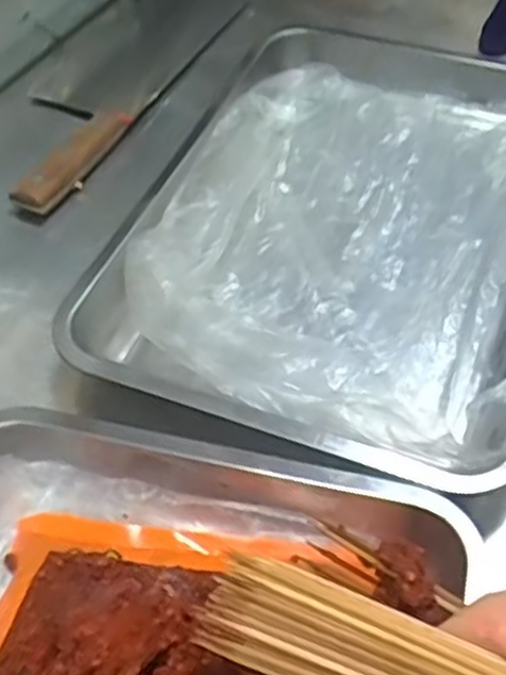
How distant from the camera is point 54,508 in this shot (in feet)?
1.490

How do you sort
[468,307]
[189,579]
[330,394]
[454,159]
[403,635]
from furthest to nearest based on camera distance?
[454,159], [468,307], [330,394], [189,579], [403,635]

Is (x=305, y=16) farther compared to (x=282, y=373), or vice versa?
(x=305, y=16)

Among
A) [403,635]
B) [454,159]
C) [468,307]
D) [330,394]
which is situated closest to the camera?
[403,635]

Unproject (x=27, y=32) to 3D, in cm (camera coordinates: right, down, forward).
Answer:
(-21.1, -28.4, 72.3)

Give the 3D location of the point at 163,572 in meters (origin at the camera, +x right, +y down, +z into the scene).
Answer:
(-0.045, 0.119, 0.404)

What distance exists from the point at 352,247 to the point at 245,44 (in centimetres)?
31.8

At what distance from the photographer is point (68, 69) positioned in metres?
0.752

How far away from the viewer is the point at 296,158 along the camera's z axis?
2.006 feet

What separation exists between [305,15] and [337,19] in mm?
35

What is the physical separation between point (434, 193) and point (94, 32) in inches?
15.99

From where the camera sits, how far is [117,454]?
440mm

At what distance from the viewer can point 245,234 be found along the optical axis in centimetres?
57.0

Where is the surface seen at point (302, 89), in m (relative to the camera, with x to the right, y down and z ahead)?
(0.042, -0.211, 0.657)

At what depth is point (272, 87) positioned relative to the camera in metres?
0.649

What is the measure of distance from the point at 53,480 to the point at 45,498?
0.011 metres

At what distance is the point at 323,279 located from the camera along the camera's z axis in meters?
0.536

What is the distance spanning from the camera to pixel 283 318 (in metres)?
0.530

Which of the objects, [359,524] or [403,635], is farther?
[359,524]

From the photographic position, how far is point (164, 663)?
0.330m

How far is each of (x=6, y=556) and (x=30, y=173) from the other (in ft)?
0.987

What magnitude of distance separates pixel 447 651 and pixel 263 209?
14.41 inches
